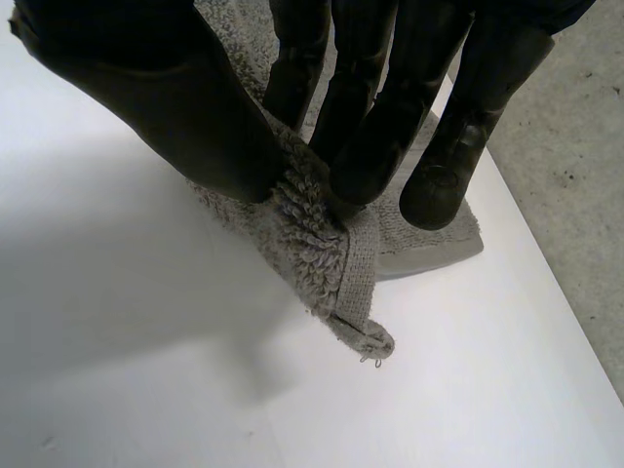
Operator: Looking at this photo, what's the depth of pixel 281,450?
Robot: That's 14.6 centimeters.
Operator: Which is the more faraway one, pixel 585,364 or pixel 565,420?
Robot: It's pixel 585,364.
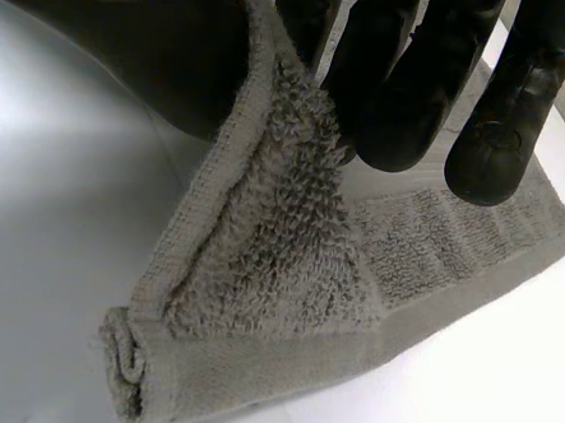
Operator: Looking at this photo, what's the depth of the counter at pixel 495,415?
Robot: That's 22.3 centimeters.
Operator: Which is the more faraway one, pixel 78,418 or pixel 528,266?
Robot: It's pixel 528,266.
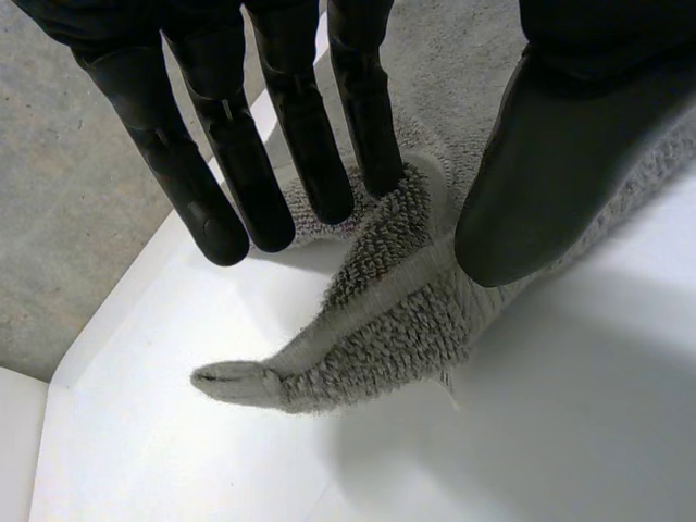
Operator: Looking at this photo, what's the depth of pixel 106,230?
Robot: That's 58.1 centimeters.
